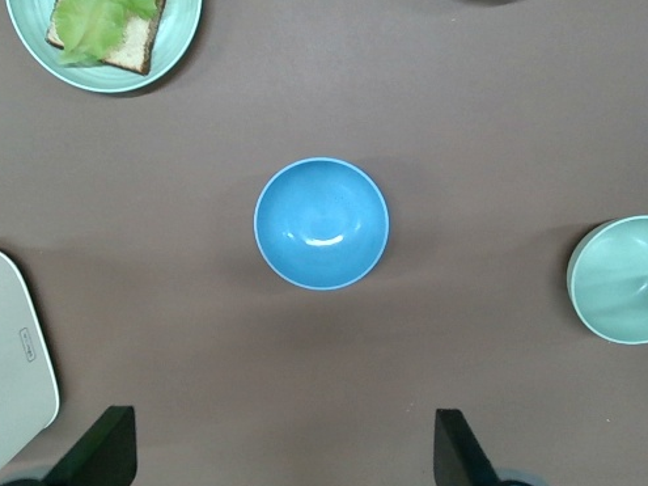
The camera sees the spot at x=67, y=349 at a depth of 60 cm.
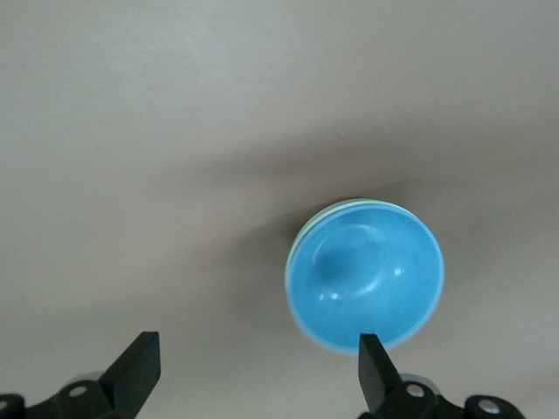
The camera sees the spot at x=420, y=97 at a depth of 30 cm.
